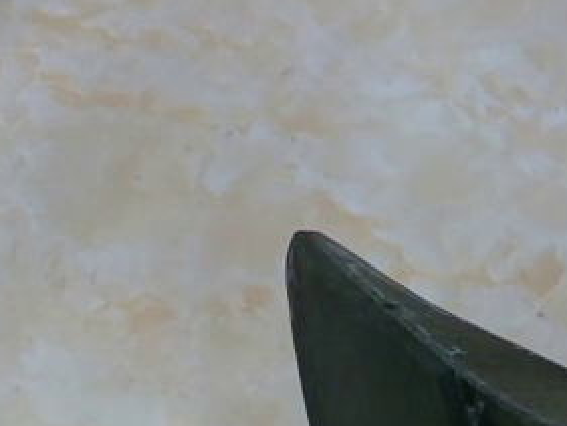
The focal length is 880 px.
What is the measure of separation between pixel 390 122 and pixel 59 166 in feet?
0.49

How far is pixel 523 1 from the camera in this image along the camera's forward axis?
405mm

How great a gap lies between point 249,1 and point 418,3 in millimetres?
76

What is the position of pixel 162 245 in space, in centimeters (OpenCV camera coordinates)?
(-5.4, 1.4, 38.6)

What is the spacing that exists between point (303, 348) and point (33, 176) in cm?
27.9

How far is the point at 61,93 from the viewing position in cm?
40.3

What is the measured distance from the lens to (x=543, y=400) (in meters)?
0.09

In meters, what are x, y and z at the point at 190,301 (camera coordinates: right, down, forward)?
(-0.041, 0.038, 0.380)

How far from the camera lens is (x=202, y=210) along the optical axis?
0.39 meters

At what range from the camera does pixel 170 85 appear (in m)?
0.40

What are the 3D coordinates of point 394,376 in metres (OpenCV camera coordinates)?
(0.012, 0.018, 0.105)

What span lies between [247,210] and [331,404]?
26.2 cm

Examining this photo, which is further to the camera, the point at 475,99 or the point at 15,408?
the point at 475,99

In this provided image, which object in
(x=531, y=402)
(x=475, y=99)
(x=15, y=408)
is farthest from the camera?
(x=475, y=99)

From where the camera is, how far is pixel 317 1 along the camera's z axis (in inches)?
16.10

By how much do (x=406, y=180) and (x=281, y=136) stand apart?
56 mm

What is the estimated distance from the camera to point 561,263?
1.245 ft

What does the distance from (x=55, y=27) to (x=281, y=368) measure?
7.55 inches

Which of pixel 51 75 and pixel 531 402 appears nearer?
pixel 531 402

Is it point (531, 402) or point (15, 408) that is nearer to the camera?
point (531, 402)

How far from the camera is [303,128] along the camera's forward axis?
39.6 centimetres

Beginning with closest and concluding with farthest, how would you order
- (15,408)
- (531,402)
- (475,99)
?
1. (531,402)
2. (15,408)
3. (475,99)

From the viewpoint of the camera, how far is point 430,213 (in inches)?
15.17
